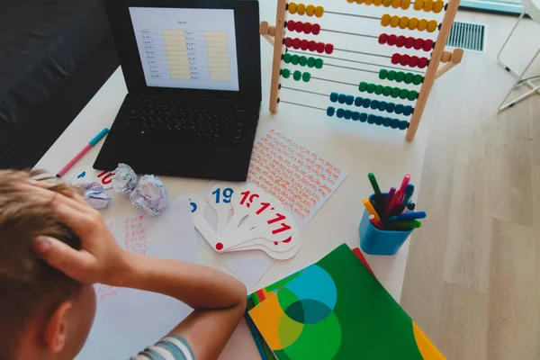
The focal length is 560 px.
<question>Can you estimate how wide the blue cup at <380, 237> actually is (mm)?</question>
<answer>85 mm</answer>
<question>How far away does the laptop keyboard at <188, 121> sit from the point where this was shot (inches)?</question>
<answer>50.0 in</answer>
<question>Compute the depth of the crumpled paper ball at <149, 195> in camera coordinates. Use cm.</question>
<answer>114.1 cm</answer>
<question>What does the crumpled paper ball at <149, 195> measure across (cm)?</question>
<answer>7.6 cm</answer>
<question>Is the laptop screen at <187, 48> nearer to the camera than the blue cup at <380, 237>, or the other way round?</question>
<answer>the blue cup</answer>
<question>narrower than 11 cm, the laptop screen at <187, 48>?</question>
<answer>no</answer>
